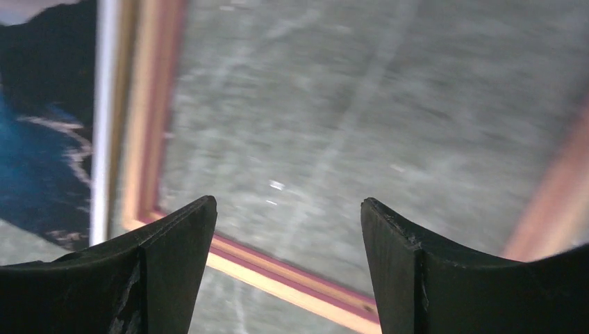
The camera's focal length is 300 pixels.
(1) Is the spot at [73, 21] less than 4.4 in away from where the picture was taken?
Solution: no
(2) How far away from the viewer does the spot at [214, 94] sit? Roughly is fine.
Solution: Somewhere near 25 cm.
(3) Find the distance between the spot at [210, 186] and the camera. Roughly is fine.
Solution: Depth: 28 cm.
